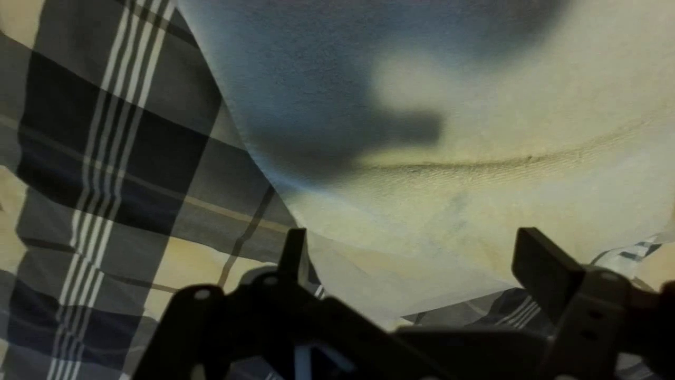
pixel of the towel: 474,211
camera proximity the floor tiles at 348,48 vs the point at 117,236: Not found
